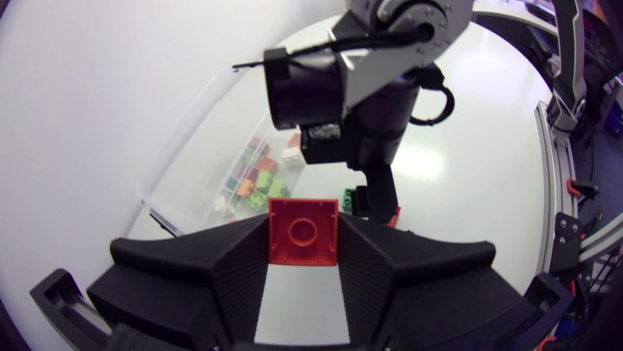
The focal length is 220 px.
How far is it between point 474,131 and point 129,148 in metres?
0.811

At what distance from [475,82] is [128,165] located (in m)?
0.921

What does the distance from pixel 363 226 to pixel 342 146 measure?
138 mm

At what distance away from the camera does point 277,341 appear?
0.815ft

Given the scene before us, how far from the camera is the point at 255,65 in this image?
33.5 cm

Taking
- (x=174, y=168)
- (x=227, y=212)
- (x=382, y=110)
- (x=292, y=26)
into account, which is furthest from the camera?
(x=292, y=26)

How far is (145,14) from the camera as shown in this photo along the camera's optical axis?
37.1 centimetres

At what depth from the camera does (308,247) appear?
0.099 m

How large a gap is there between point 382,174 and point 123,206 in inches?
25.91

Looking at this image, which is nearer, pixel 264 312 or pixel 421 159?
pixel 264 312

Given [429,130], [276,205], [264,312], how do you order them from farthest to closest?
[429,130]
[264,312]
[276,205]

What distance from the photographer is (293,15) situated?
82.7cm

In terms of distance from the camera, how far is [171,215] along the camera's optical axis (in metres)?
0.283

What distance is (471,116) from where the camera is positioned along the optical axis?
35.0 centimetres

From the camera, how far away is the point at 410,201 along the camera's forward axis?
313mm

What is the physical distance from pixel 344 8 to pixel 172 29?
1.100m

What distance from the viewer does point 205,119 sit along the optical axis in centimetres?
36.9

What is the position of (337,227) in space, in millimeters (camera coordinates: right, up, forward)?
(16, -31, 97)

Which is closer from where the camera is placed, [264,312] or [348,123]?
[348,123]

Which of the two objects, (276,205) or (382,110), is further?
(382,110)

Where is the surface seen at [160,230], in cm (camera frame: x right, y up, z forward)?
(-35.3, -17.7, 44.5)

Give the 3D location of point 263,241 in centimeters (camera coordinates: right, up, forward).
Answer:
(-1.6, -3.4, 8.6)

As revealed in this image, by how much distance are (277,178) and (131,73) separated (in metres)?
0.477
